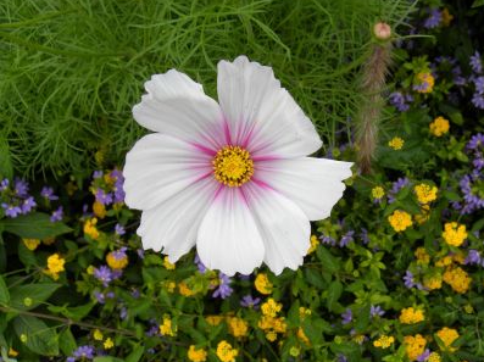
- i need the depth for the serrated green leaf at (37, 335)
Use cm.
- Roughly 37.8 centimeters.
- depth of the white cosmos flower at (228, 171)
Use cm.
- About 32.4 centimeters from the camera.
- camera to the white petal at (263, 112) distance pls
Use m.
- Roughly 0.306 meters from the viewpoint.
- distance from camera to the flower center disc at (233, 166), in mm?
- Approximately 323 millimeters.
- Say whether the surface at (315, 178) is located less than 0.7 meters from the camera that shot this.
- Yep
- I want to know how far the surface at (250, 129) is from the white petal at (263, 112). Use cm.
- 1.3 centimeters or so.
